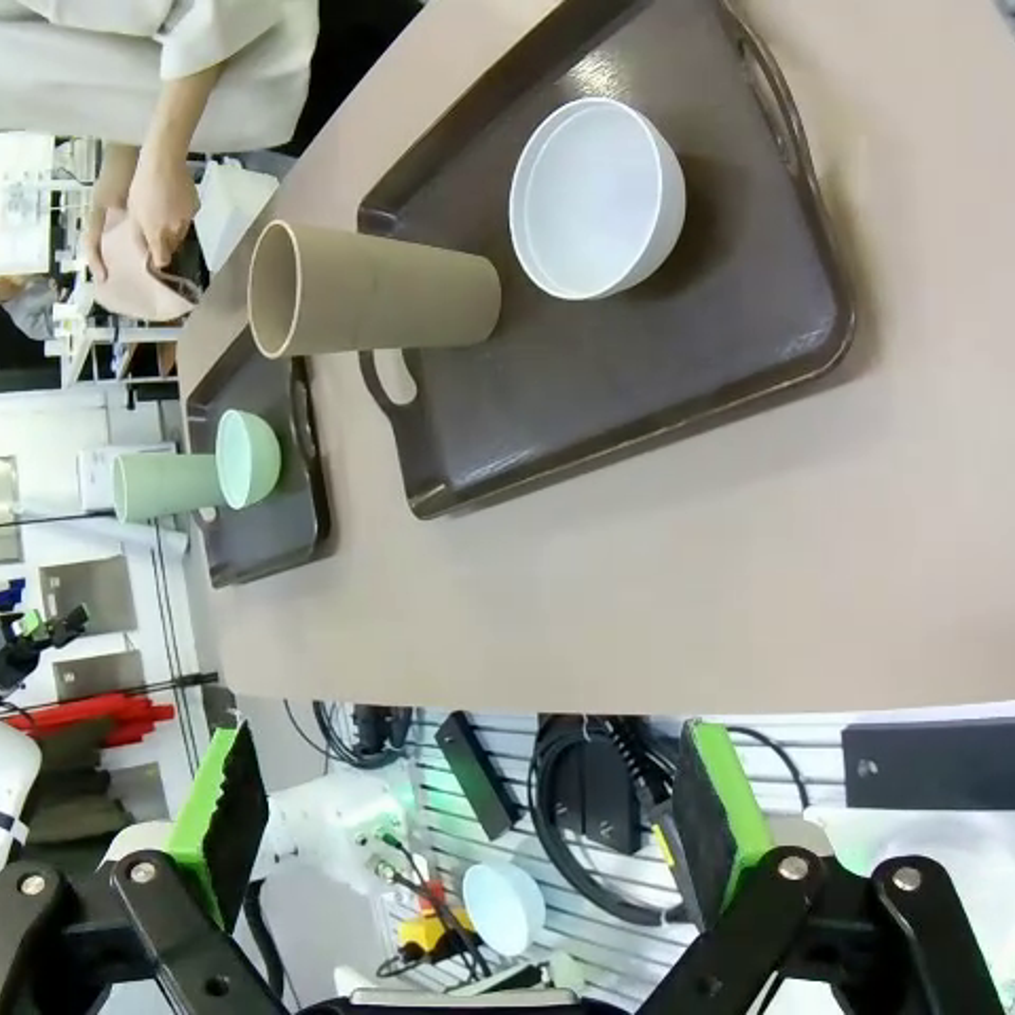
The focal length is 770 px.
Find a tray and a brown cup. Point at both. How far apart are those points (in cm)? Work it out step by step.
Tray: pixel (578, 385), depth ≈ 48.3 cm
Brown cup: pixel (328, 290), depth ≈ 43.7 cm
Offset in the image plane ≈ 16.2 cm
Depth offset = 48.3 - 43.7 = 4.6 cm
Straight-line distance = √(offset in the image plane² + depth offset²) = √(16.2² + 4.6²) = 16.8 cm
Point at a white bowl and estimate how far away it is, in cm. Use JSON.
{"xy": [597, 191], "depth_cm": 42.7}
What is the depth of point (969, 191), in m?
0.265
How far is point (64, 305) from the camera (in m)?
2.662
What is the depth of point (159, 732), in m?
4.069
